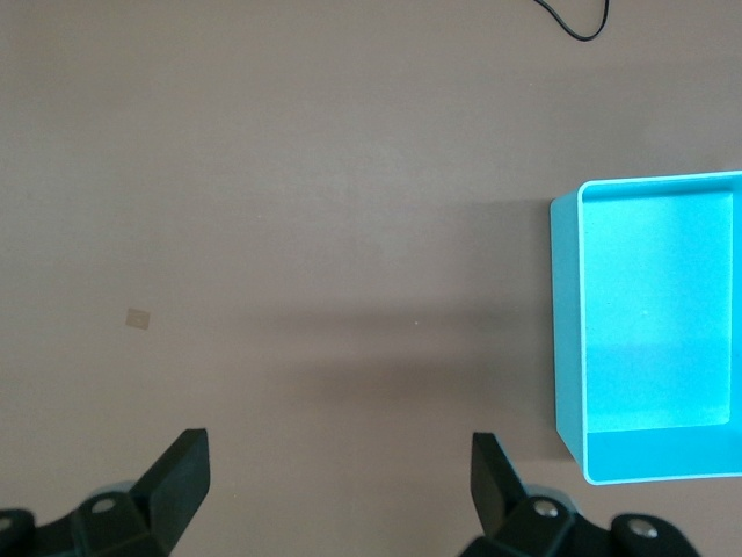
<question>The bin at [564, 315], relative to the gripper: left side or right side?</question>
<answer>I'd say right.</answer>
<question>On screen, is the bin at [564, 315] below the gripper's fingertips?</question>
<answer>No.</answer>
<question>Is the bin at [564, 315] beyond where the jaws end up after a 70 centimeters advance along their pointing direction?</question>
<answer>no</answer>
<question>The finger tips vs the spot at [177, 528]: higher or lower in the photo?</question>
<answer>The finger tips are higher in the photo.</answer>
